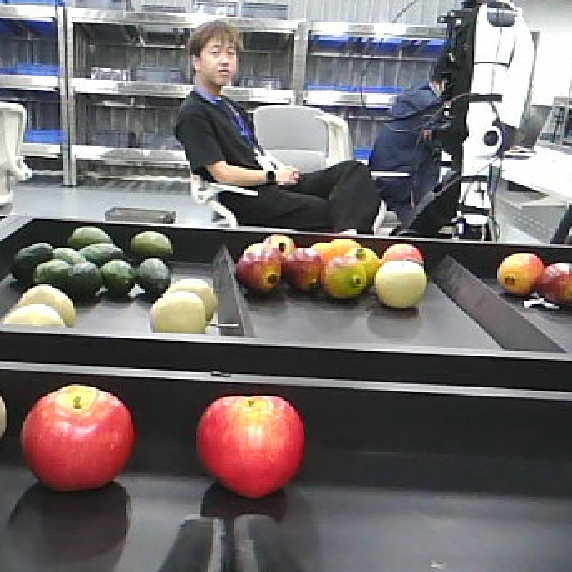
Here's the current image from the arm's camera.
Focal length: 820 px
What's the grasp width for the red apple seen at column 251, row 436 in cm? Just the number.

9.4

